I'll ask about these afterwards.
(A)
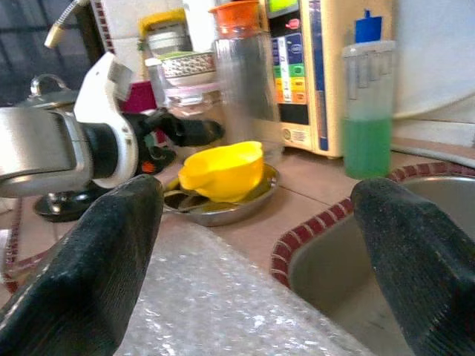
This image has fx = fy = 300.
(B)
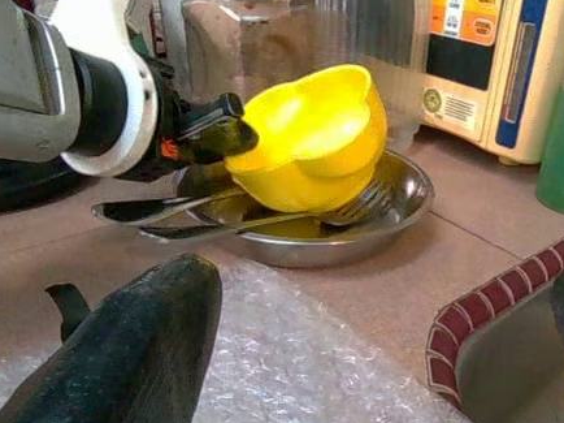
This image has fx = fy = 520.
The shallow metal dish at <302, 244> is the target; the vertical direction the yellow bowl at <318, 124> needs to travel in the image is down.
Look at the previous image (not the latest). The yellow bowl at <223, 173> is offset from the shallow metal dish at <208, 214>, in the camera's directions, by 1.5 cm to the right, 4.5 cm up and 2.0 cm forward.
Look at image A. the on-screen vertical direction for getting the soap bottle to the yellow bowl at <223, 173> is down
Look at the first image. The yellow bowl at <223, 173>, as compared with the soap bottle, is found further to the left in the image.
